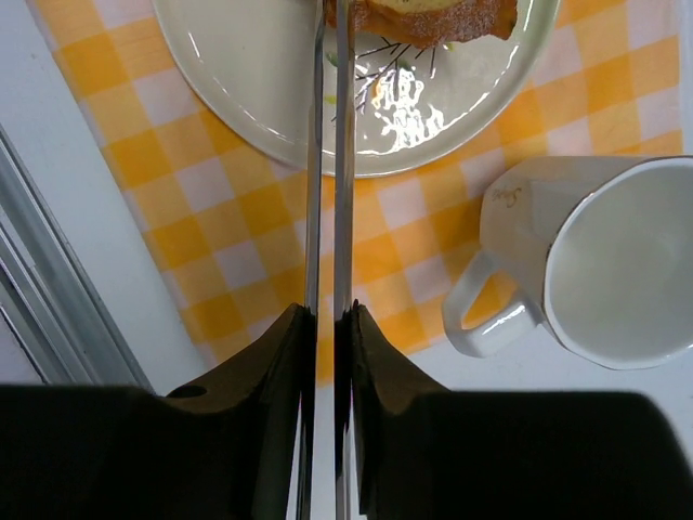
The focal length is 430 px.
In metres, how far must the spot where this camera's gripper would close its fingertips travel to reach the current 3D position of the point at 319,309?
0.119

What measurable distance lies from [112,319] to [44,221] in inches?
2.81

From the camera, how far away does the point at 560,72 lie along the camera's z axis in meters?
0.233

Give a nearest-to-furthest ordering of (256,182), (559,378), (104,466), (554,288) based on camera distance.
(104,466)
(554,288)
(256,182)
(559,378)

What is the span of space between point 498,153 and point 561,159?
0.191ft

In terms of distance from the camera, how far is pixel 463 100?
0.233 m

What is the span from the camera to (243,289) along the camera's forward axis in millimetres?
264

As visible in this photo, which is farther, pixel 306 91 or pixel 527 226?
pixel 306 91

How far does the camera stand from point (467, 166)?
0.248m

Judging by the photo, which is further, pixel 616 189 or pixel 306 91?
pixel 306 91

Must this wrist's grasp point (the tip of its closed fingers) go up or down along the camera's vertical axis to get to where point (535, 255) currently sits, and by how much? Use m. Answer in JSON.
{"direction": "up", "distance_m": 0.021}

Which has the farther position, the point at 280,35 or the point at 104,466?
the point at 280,35

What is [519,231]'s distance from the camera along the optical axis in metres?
0.183

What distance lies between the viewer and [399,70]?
22.7cm

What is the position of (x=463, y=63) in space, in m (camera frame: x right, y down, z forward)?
(0.063, -0.110, 0.227)

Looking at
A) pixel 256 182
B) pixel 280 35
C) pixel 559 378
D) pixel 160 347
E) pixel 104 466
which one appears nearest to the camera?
pixel 104 466

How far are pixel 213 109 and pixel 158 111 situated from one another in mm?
31

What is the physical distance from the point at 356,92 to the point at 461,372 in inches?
7.69

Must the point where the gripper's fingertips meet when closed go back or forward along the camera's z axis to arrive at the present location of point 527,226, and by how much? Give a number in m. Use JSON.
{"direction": "forward", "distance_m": 0.026}

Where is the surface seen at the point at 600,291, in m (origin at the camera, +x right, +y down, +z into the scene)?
(0.119, 0.012, 0.197)

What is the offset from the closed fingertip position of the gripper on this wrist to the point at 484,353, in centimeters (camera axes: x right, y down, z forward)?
(6.5, 2.1, 3.1)

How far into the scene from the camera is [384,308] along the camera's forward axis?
0.270m

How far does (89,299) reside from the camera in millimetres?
270

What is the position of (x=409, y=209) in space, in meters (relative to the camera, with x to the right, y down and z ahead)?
(0.038, -0.034, 0.253)

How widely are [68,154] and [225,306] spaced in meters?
0.125

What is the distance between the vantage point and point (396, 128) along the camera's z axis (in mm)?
236

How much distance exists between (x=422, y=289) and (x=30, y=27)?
261 millimetres
